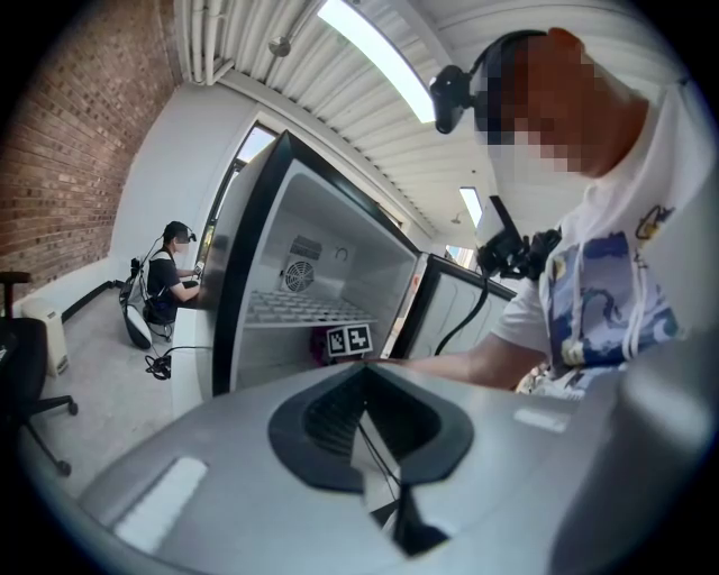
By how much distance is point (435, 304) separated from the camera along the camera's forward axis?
16.07 inches

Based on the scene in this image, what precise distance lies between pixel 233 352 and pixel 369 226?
0.827 ft

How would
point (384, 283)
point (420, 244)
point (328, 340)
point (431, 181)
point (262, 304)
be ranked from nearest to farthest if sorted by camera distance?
point (262, 304) < point (328, 340) < point (384, 283) < point (431, 181) < point (420, 244)

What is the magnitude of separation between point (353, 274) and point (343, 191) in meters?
0.35

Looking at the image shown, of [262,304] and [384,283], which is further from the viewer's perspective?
[384,283]

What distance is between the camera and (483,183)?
1.81 metres

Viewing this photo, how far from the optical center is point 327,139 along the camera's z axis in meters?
1.87

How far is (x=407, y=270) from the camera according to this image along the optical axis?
1.395ft

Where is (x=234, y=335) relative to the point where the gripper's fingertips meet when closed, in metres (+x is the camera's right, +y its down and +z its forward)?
(-0.142, 0.000, 0.036)

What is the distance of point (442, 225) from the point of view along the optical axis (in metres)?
3.77

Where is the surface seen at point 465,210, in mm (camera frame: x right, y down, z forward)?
(1879, -1349, 2690)

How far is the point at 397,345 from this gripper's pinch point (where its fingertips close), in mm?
325

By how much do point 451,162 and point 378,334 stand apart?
7.828ft

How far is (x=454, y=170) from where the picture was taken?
6.087ft

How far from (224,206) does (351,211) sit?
278 mm

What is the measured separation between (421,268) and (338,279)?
0.24 metres

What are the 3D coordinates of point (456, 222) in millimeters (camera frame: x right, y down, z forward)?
(1601, -1048, 2599)

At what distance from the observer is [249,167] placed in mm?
175

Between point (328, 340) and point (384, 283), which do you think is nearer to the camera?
point (328, 340)

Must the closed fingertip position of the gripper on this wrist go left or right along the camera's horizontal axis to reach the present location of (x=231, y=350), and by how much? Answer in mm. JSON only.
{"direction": "left", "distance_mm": 150}

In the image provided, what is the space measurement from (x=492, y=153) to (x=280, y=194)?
215.5 centimetres

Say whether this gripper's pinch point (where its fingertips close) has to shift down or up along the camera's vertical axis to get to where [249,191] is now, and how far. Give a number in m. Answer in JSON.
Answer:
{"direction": "up", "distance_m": 0.140}

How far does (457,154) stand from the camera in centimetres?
155.7

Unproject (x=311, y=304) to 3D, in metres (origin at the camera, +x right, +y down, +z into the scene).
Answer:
(-0.119, 0.049, 0.374)

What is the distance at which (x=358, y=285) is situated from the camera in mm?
505

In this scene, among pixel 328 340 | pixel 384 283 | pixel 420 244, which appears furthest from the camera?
pixel 420 244
